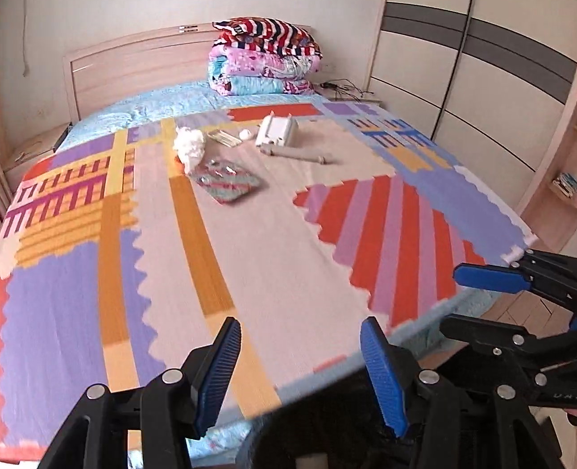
The distance between the lens and the spot at (187, 33) is 1.38 m.
Seen from the camera, the spot at (470, 140) lies at a depth of 1.50 m.
Comparing how far the spot at (292, 55) and the spot at (283, 453) are from the camera, the nearer is the spot at (283, 453).
Seen from the camera, the spot at (303, 73) lies further off than the spot at (295, 173) by about 1.19 m.
From where the picture was taken, the spot at (446, 400) is about 0.06 m away.
